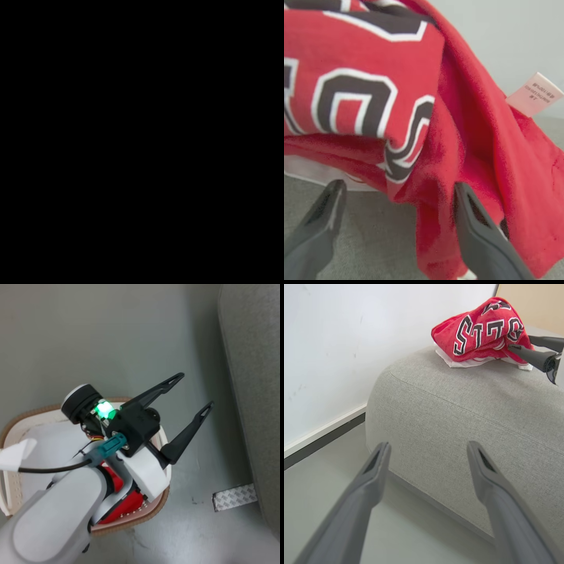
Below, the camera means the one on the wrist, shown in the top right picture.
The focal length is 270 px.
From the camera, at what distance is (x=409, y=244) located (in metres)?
0.13

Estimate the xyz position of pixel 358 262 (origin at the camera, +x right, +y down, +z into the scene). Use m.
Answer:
(-0.030, 0.056, 0.116)

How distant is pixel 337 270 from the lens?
11.1cm

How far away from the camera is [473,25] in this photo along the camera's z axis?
1.832 ft

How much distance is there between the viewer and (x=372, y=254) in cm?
12.0

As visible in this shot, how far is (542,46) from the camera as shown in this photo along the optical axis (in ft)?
2.21

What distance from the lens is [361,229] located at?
12.9 cm

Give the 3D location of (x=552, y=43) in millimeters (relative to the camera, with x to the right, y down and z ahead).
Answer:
(300, -225, 679)

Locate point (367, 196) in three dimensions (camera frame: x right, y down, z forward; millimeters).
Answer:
(-32, 32, 147)

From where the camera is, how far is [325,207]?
8.9cm

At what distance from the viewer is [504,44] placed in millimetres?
620

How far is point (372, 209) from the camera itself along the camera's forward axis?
0.458 feet
